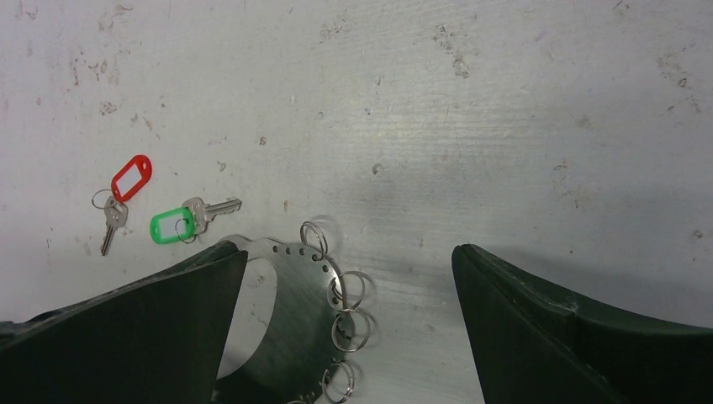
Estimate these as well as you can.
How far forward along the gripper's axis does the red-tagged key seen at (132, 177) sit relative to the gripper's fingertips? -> 113 millimetres from the fingertips.
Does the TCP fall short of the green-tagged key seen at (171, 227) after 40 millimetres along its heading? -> yep
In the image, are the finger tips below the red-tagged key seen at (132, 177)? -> Yep.
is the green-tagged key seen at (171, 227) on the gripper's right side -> nope
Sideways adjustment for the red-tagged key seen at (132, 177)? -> Just about 168 millimetres left.
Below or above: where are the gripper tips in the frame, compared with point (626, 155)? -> In the frame, the gripper tips are below point (626, 155).
